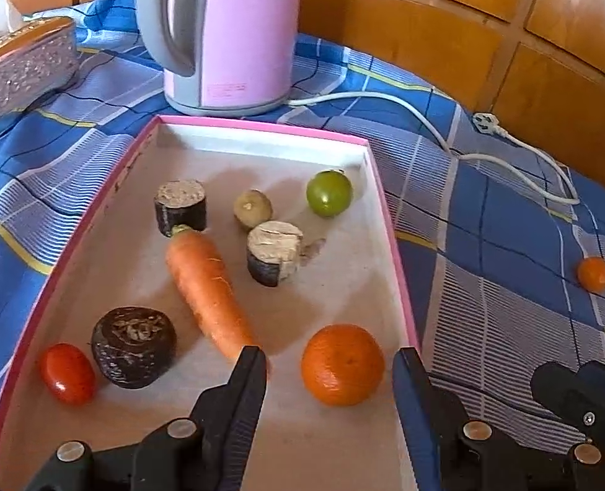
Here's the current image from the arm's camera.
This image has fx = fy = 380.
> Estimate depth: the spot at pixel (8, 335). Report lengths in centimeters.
16
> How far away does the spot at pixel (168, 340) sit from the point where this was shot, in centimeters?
17
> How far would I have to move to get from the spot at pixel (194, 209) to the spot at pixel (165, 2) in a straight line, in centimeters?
17
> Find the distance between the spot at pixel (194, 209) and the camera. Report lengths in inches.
9
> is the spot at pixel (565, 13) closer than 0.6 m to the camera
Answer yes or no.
yes
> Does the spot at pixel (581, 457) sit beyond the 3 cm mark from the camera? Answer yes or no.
yes
